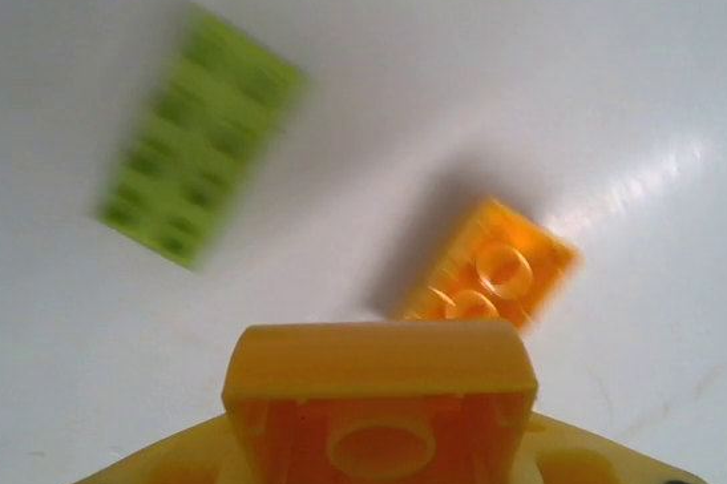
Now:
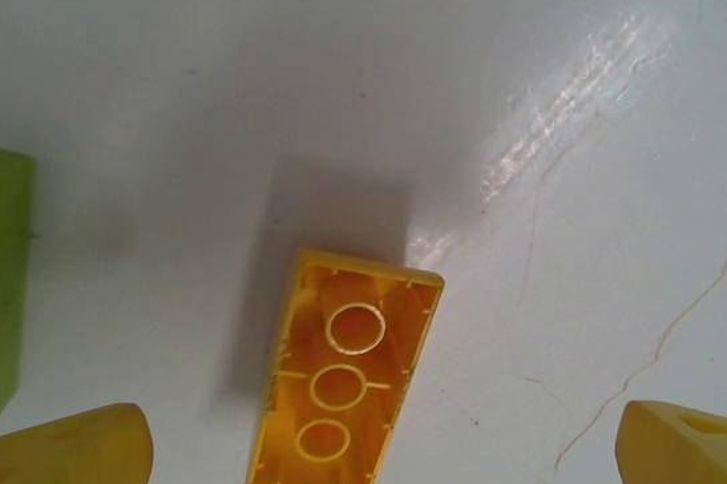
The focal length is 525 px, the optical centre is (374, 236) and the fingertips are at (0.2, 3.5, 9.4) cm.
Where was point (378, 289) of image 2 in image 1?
[531, 243]
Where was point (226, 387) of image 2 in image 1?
[365, 298]
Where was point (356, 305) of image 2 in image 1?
[513, 250]
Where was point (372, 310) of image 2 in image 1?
[522, 258]
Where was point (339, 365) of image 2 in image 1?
[483, 294]
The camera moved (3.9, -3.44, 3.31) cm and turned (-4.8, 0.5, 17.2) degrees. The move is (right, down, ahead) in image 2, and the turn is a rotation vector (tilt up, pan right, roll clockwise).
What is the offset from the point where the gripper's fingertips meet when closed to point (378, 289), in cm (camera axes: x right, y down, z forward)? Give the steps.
In image 1: (531, 243)
Lens distortion: small
Corrected for the turn = (531, 243) rotated by (4.8, -0.5, -17.2) degrees = (515, 153)
Shift in x = 515 - 378 = 137 px
Pixels from centre = 515 - 374 = 141 px
Depth = (focal length × move right - pixels from centre × move ahead) / shift = (525 × 3.9 - 141 × 3.31) / 137 = (2047.5 - 466.71) / 137 = 1580.79 / 137 = 11.5 cm
Right of the camera = (x - centre x) × depth / focal length = (378 - 374) × 11.5 / 525 = 0.1 cm
Down from the camera = (y - centre y) × depth / focal length = (289 - 236) × 11.5 / 525 = 1.2 cm
From the fingertips = (right, down, depth) - fingertips = (0.1, 1.2, 11.5) - (0.2, 3.5, 9.4) = (-0.1, -2.3, 2.1) cm
Would the fingertips close on that exact spot? no
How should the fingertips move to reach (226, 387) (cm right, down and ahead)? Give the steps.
In image 1: (365, 298)
Lens distortion: small
Corrected for the turn = (365, 298) rotated by (4.8, -0.5, -17.2) degrees = (373, 255)
Shift in x = 373 - 226 = 147 px
Pixels from centre = 373 - 374 = -1 px
Depth = (focal length × move right - pixels from centre × move ahead) / shift = (525 × 3.9 - (-1) × 3.31) / 147 = (2047.5 - (-3.31)) / 147 = 2050.81 / 147 = 14.0 cm
Right of the camera = (x - centre x) × depth / focal length = (226 - 374) × 14.0 / 525 = -3.9 cm
Down from the camera = (y - centre y) × depth / focal length = (387 - 236) × 14.0 / 525 = 4.0 cm
From the fingertips = (right, down, depth) - fingertips = (-3.9, 4.0, 14.0) - (0.2, 3.5, 9.4) = (-4.1, 0.5, 4.6) cm
Would the fingertips close on that exact spot? no
